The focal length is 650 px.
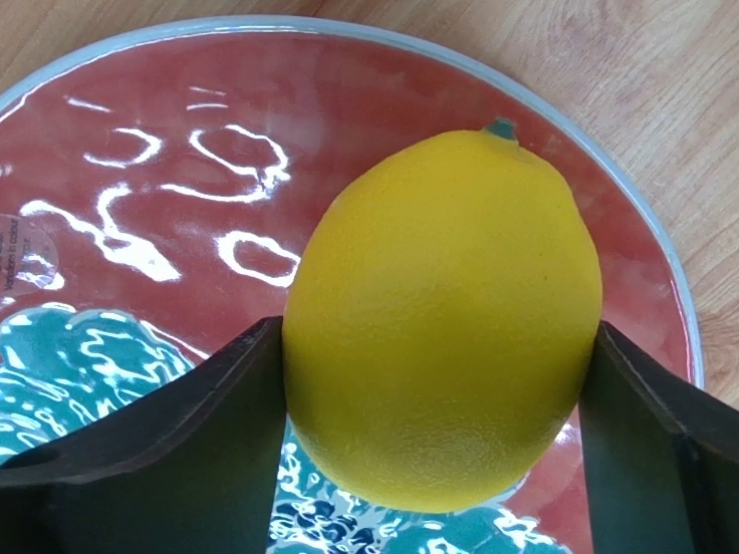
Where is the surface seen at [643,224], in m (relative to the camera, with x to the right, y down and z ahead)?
(0.064, -0.012, 0.145)

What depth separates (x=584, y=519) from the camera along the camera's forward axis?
19.2cm

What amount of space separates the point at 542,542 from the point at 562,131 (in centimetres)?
12.9

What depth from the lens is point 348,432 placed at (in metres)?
0.127

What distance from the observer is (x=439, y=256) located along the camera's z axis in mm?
115

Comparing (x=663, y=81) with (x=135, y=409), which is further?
(x=663, y=81)

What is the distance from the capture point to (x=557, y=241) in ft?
0.387

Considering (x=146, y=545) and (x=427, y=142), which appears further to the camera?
(x=427, y=142)

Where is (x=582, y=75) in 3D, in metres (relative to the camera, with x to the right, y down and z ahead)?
(0.055, -0.052, 0.160)

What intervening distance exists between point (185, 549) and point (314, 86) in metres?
0.098

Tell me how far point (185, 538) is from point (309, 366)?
45mm

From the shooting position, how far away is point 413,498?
13.1cm

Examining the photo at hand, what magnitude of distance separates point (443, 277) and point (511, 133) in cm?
4.3

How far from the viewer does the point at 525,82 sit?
16.2cm

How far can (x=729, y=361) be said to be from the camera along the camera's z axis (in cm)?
18.6

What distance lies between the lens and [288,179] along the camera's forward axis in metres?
0.164

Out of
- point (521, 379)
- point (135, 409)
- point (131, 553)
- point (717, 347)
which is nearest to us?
point (131, 553)

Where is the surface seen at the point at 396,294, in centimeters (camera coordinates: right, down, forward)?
(0.5, 0.3, 11.7)

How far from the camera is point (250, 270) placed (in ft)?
0.585

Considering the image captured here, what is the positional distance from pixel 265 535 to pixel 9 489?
82 millimetres

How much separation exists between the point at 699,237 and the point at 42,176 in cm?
17.1

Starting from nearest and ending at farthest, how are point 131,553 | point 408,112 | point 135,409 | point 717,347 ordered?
point 131,553 → point 135,409 → point 408,112 → point 717,347

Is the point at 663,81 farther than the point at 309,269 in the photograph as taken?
Yes
